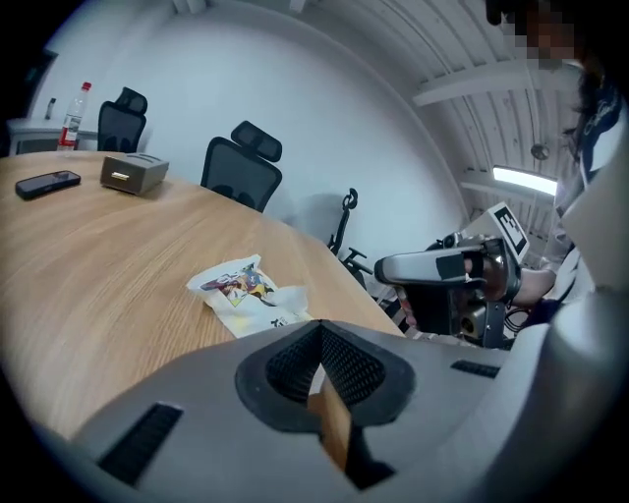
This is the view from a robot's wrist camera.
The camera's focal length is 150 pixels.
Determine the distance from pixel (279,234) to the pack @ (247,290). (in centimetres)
39.7 centimeters
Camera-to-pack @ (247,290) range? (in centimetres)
14.6 centimeters
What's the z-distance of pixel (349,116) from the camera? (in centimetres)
123.1 centimeters
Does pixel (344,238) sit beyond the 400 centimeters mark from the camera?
No
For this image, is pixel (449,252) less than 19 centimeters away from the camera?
Yes
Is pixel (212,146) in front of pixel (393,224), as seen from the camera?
Yes
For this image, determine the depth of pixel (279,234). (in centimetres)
52.6 centimeters
